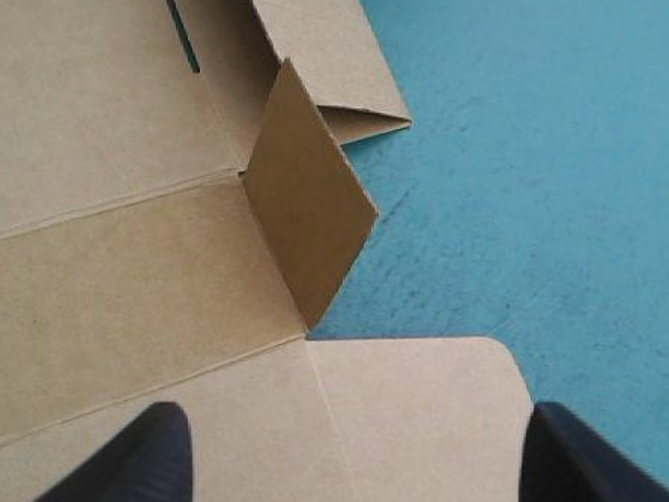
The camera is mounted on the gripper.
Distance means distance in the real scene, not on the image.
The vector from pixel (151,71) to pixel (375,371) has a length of 19.3 cm.
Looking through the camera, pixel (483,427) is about 36.6 cm away.
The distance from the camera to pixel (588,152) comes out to 42.8 cm.
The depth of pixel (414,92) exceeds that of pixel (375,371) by 5.6 cm.
